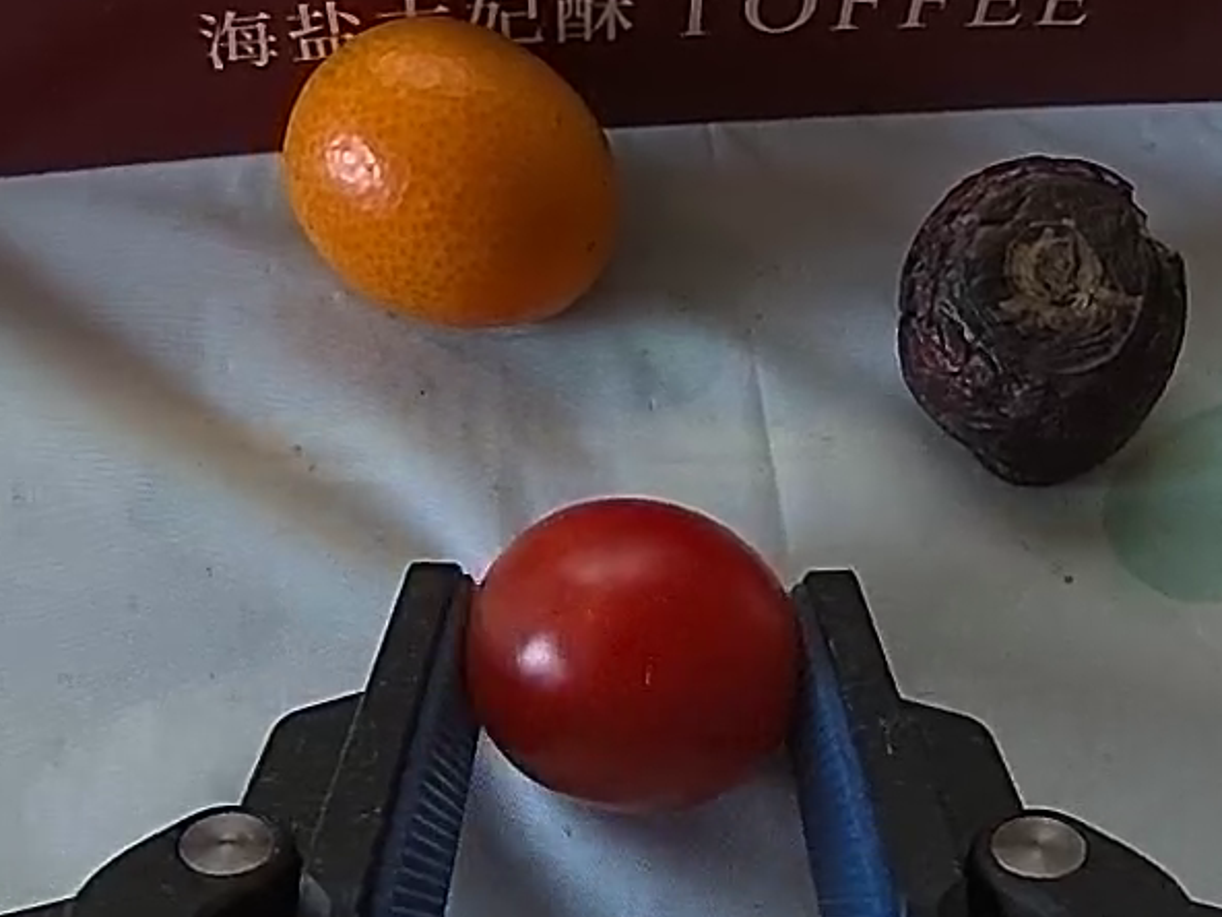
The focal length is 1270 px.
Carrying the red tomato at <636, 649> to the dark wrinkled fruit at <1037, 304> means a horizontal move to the right in the frame.
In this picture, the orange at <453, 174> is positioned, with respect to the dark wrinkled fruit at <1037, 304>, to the left.
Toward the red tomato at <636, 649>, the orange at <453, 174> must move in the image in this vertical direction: down.
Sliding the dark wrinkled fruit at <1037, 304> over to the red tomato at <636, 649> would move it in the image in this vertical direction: down.
